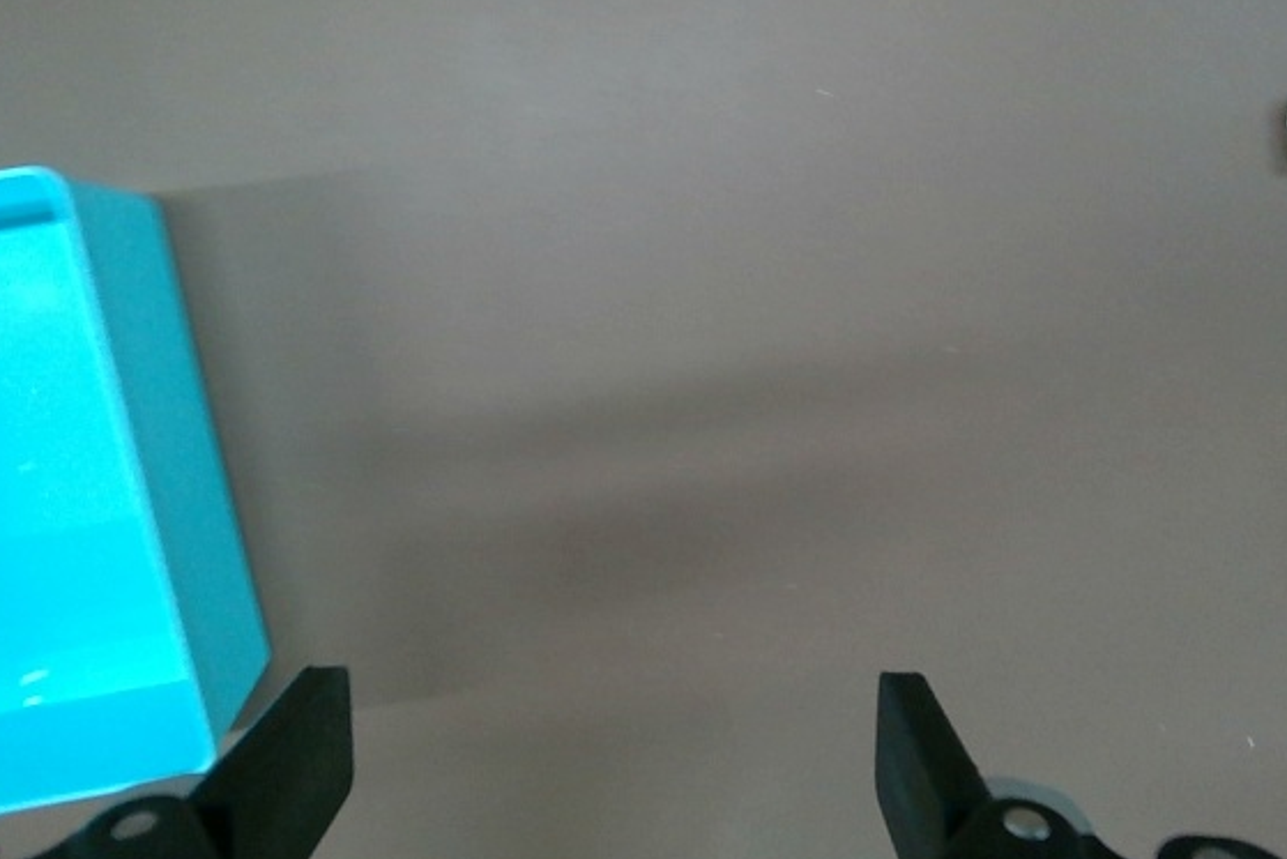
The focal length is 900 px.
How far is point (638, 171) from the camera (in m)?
0.518
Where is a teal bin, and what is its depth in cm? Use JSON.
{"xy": [97, 627], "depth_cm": 53.7}
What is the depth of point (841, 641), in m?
0.575
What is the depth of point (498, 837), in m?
0.585
